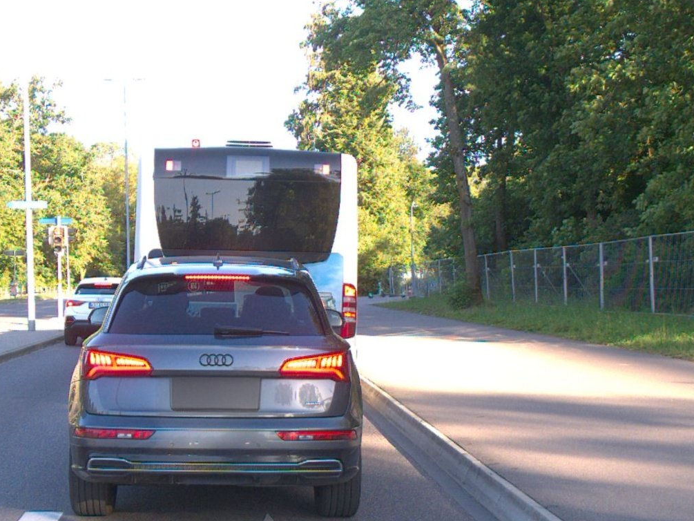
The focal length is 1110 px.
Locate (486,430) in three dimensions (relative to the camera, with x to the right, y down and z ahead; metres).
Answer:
(1.23, 1.44, 10.01)

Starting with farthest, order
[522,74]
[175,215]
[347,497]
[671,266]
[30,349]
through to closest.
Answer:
[522,74] → [671,266] → [30,349] → [175,215] → [347,497]

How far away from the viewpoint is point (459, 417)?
36.2 feet

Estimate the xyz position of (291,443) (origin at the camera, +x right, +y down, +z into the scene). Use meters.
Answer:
(-0.32, 1.02, 6.49)

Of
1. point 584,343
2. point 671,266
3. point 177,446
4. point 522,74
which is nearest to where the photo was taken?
point 177,446

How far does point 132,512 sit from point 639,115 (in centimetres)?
2494

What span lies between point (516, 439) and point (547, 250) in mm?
32611

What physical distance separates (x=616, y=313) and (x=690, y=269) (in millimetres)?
2055

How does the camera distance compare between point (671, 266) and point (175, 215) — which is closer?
point (175, 215)

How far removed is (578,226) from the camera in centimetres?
3725

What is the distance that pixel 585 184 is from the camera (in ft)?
118

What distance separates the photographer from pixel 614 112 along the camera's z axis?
30.5 meters

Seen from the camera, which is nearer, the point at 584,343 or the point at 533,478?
the point at 533,478

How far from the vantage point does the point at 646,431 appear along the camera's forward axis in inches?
384

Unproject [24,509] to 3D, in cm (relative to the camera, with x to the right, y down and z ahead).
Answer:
(-214, 158, 724)

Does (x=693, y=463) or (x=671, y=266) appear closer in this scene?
(x=693, y=463)

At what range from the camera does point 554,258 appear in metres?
40.7

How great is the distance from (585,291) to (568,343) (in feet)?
54.6

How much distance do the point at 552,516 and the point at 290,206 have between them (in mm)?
6346

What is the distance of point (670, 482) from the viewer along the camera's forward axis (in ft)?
24.8

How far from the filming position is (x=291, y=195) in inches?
486

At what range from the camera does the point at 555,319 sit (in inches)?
1065

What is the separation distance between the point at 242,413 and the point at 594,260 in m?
29.6
